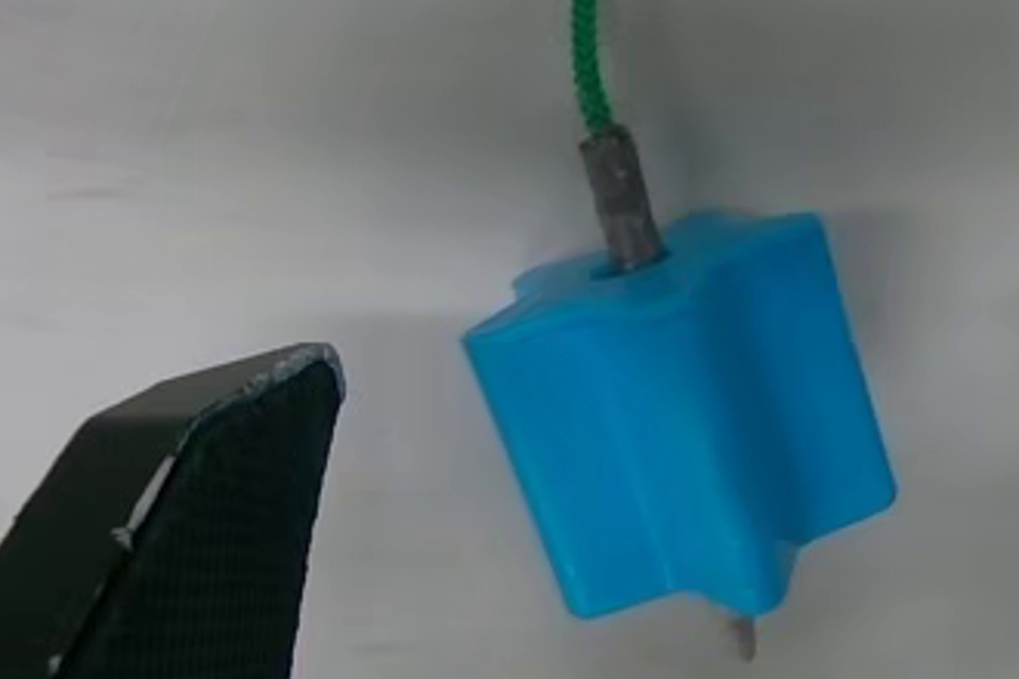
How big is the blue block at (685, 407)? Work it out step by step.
True span ≈ 3.1 cm
Edges: (639, 273), (759, 617)
Span in pixels = √((759 − 639)² + (617 − 273)²) = 364 px
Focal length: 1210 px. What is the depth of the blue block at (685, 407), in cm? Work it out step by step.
Distance = focal length × true span / span in pixels = 1210 × 3.1 / 364 = 10.3 cm
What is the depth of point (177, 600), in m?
0.069
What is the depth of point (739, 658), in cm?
11.8
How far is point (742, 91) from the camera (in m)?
0.120
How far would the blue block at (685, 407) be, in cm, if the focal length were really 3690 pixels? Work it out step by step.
Distance = focal length × true span / span in pixels = 3690 × 3.1 / 364 = 31.4 cm
